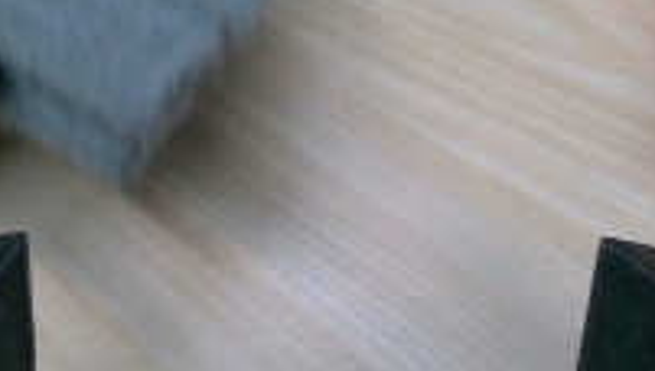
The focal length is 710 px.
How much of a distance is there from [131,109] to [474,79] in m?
0.090

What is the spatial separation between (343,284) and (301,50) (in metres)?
0.068

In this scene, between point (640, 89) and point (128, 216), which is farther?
point (640, 89)

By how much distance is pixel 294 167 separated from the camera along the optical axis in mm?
164

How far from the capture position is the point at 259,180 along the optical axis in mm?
161

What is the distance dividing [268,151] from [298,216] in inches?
0.76

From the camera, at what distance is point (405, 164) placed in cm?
16.5

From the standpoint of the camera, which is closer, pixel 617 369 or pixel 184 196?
pixel 617 369

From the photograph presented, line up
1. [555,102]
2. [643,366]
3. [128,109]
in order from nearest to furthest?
[643,366]
[128,109]
[555,102]

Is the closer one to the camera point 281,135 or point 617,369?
point 617,369

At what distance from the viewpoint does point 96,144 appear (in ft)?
0.436

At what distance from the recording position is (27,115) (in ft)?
0.447

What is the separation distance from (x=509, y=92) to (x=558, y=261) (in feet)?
0.154

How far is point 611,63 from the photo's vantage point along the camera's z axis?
0.187m

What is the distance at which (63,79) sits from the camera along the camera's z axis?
0.129 meters

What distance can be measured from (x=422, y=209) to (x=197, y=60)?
0.059 metres

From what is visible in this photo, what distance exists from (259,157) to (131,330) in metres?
0.050

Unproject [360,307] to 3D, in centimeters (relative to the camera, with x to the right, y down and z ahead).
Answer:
(0.6, 2.5, 14.4)

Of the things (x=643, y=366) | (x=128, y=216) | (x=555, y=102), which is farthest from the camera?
(x=555, y=102)

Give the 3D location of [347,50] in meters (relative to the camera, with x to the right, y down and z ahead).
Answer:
(0.004, -0.035, 0.186)

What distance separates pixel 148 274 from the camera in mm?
145

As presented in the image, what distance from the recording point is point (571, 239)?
15.6cm

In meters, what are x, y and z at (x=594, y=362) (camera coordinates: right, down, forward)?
(0.034, 0.023, 0.096)
